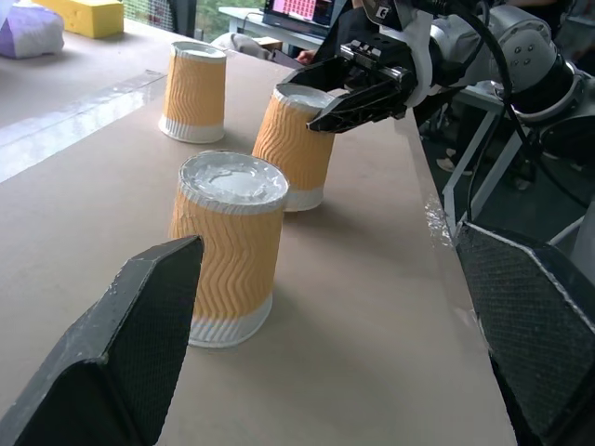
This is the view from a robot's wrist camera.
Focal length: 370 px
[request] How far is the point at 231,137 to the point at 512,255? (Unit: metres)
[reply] 0.371 m.
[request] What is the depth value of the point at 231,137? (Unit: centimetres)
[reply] 41.2 cm.
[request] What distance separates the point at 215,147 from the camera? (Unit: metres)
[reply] 0.384 m.
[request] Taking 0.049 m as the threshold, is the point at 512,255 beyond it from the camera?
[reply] Yes.
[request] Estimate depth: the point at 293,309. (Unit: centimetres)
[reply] 23.5 cm.
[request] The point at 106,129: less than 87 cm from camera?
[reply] Yes.
